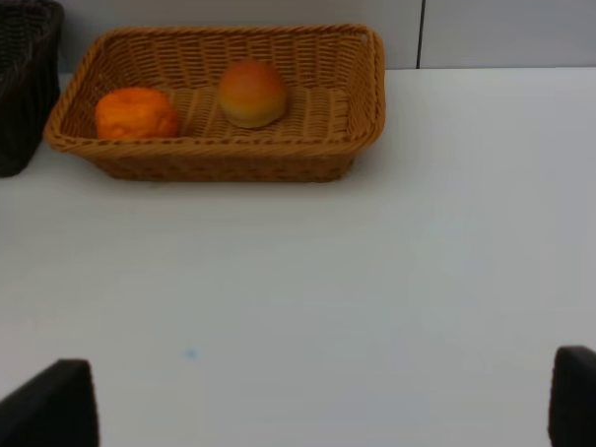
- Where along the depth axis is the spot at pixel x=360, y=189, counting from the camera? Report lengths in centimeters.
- 53.3 cm
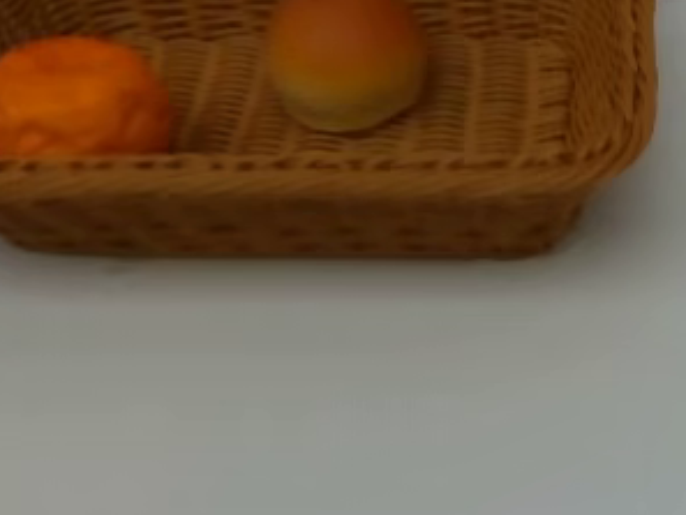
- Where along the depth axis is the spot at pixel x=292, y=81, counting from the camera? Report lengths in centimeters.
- 58.2 cm
